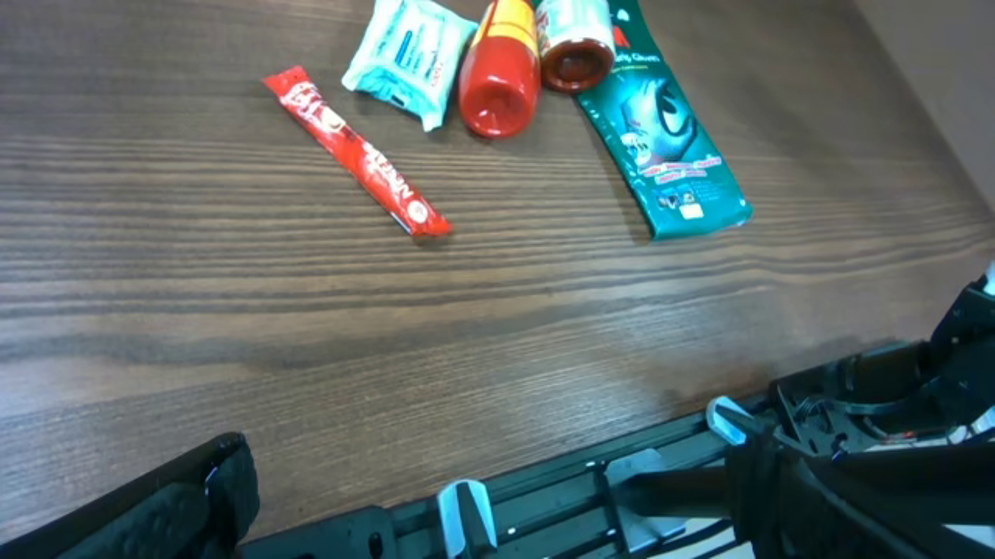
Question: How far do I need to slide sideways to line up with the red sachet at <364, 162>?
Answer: Left by 88mm.

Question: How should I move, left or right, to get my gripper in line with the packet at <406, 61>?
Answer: Left.

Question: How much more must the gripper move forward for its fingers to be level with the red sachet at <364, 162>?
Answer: 259mm.

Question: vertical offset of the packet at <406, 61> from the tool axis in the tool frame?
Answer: Up by 55mm.

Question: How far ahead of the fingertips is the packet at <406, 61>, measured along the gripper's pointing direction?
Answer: 315mm.

